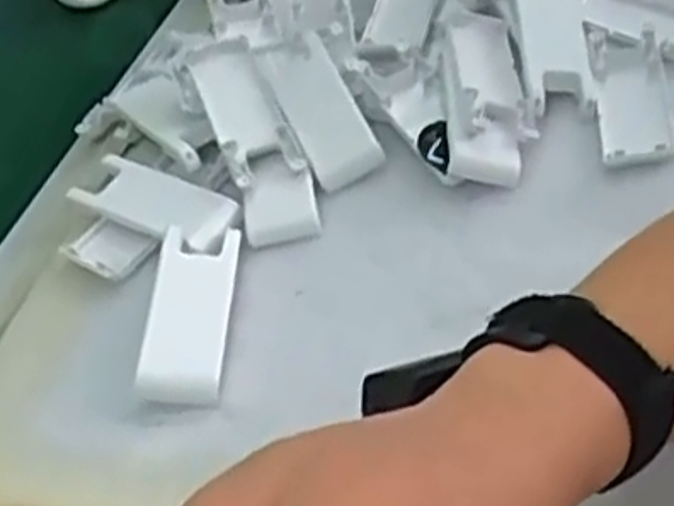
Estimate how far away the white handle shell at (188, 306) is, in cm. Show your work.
Edge pixels: (229, 228), (203, 405)
Real span ~ 9.1 cm
Span in the image = sqrt((229 - 203)**2 + (405 - 228)**2) = 179 px
Focal length ~ 1030 px
Distance = focal length * real span / span in the image = 1030 * 9.1 / 179 = 52.4 cm
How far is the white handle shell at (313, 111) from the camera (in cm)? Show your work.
Edge pixels: (284, 42), (357, 181)
Real span ~ 9.2 cm
Span in the image = sqrt((357 - 284)**2 + (181 - 42)**2) = 157 px
Distance = focal length * real span / span in the image = 1030 * 9.2 / 157 = 60.4 cm
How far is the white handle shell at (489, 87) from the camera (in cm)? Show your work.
Edge pixels: (483, 14), (494, 186)
Real span ~ 9.9 cm
Span in the image = sqrt((494 - 483)**2 + (186 - 14)**2) = 172 px
Distance = focal length * real span / span in the image = 1030 * 9.9 / 172 = 59.3 cm
